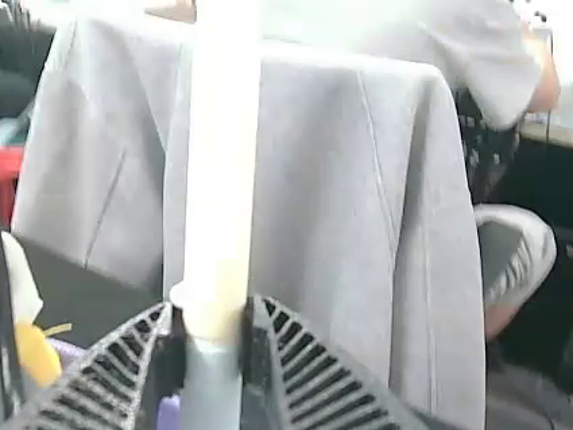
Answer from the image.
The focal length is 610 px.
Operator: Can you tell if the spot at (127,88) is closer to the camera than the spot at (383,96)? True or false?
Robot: False.
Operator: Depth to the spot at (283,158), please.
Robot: Approximately 22.3 inches.
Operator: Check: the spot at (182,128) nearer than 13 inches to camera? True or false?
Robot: False.
